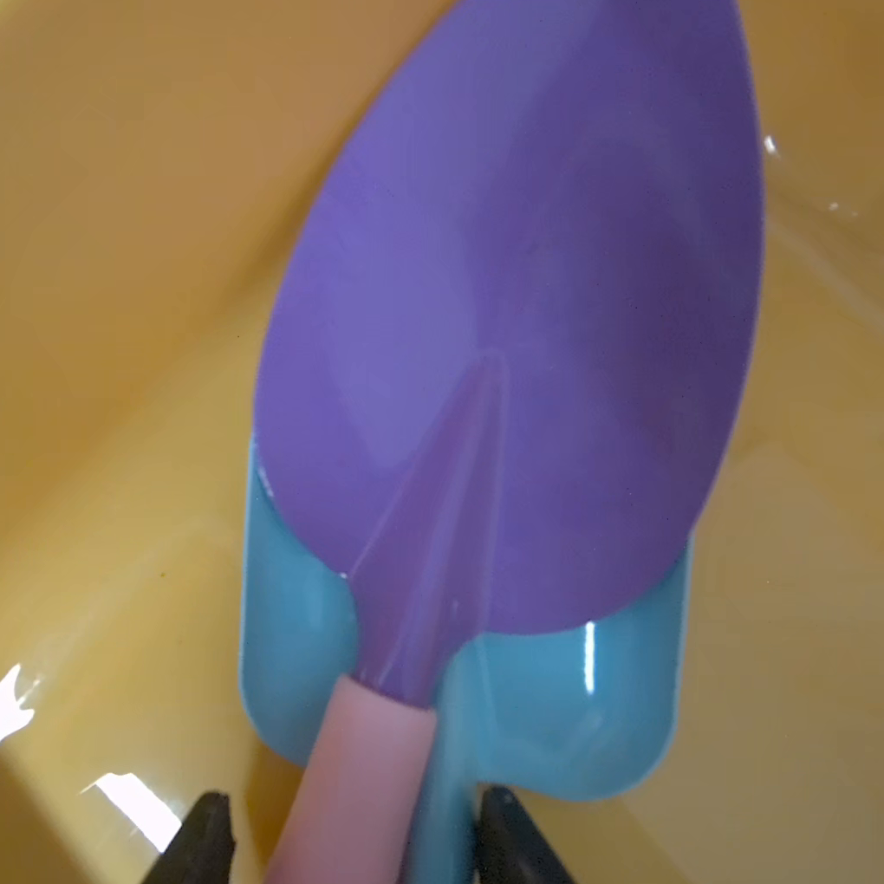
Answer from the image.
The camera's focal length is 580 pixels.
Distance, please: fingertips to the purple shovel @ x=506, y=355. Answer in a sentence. Right now, the purple shovel @ x=506, y=355 is 7.4 centimeters from the gripper tips.
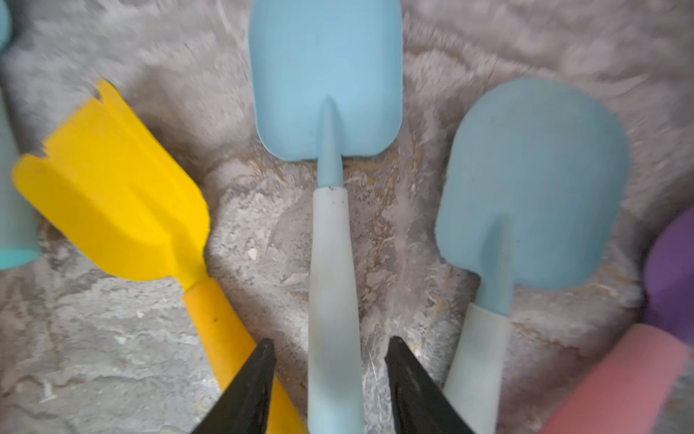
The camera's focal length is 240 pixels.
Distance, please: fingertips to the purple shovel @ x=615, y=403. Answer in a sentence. Right now, the purple shovel @ x=615, y=403 is 11.9 centimeters from the gripper tips.
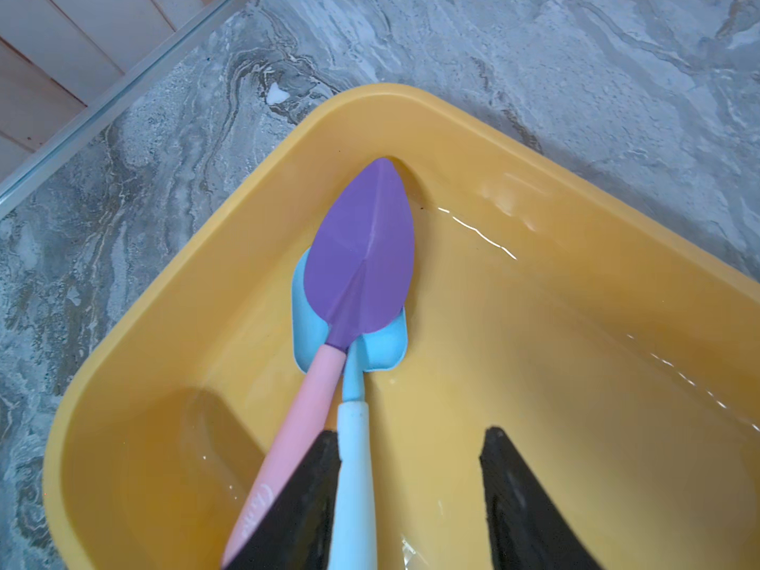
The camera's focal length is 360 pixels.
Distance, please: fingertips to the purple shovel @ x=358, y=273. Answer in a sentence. Right now, the purple shovel @ x=358, y=273 is 12.0 centimeters from the gripper tips.
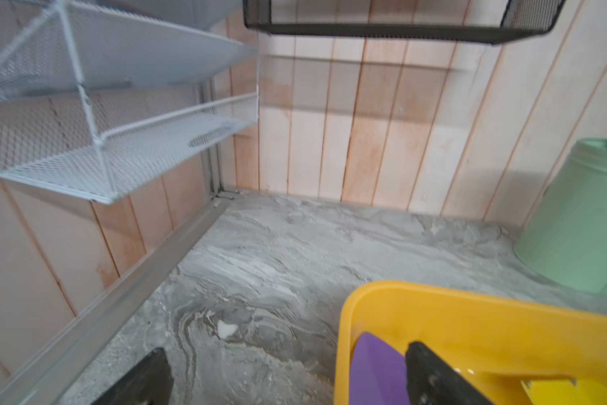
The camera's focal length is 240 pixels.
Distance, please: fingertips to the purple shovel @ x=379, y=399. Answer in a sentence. Right now, the purple shovel @ x=379, y=399 is 11.4 centimeters from the gripper tips.
